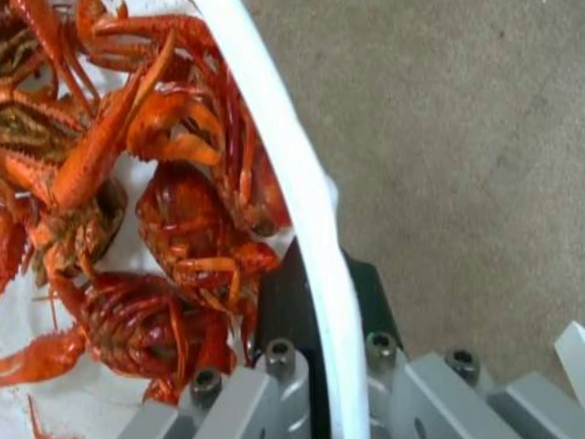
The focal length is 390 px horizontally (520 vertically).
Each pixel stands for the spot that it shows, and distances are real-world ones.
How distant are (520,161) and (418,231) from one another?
18.3cm

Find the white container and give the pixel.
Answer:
[280, 122]

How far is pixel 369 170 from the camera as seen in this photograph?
713 mm

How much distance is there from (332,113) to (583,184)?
0.421 m

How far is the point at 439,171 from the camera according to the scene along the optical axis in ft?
2.228

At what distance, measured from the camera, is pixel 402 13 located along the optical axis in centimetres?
64.4

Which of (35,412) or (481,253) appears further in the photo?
(481,253)

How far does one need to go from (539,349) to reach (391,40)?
1.595 feet

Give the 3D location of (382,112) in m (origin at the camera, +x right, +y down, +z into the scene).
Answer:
(0.159, -0.141, 0.684)

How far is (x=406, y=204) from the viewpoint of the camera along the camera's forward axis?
2.317 feet

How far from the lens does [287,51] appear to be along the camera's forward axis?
70.9cm

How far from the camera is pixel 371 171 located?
71.1cm

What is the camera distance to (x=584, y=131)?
62.3cm

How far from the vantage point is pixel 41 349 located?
0.186m

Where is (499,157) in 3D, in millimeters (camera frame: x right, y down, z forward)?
(346, -77, 651)

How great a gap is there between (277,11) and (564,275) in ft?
2.001

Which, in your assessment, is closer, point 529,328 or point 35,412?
point 35,412

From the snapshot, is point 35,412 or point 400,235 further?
point 400,235
